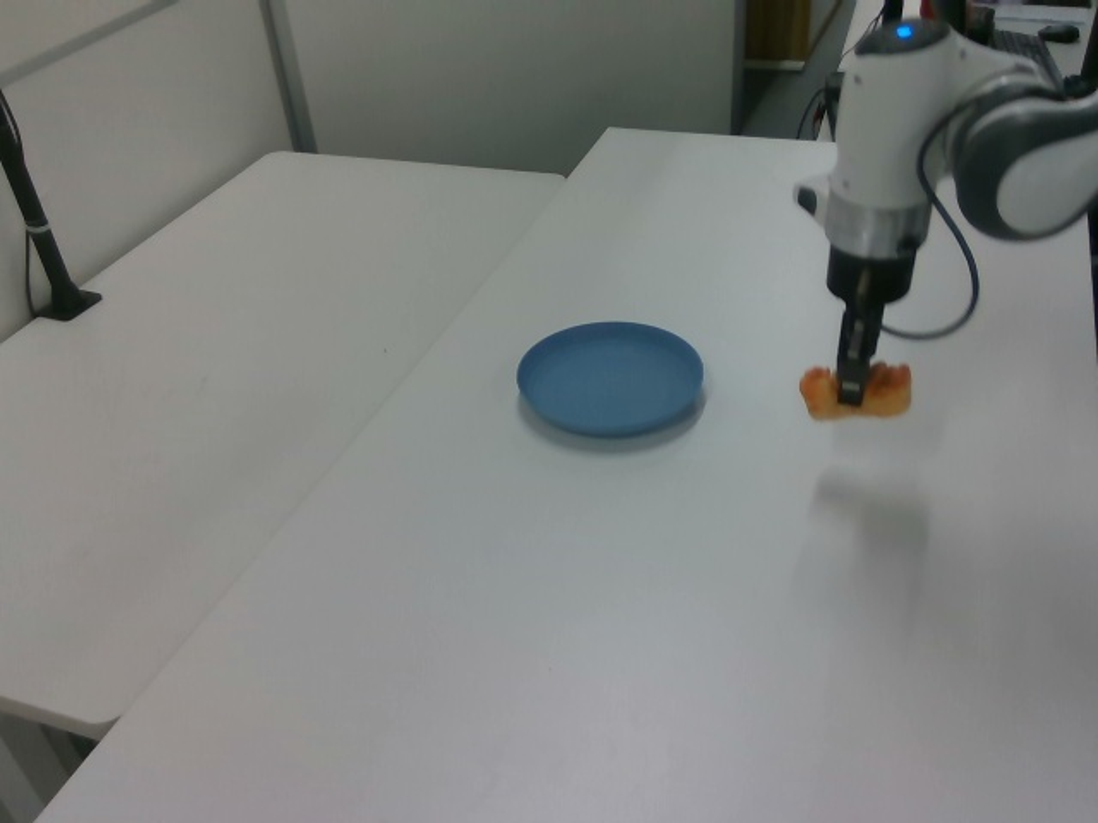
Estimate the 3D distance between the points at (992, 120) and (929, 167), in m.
0.084
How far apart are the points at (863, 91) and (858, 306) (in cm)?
19.9
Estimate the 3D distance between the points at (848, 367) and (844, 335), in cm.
3.7
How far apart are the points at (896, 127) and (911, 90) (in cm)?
3.1
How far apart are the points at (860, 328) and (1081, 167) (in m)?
0.247
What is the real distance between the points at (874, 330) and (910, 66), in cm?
25.7
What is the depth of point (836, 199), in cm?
89.4
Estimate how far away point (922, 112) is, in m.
0.816
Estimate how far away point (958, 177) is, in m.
0.798
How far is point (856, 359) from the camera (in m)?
0.944
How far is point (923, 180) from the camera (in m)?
0.865
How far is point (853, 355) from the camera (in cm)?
94.3
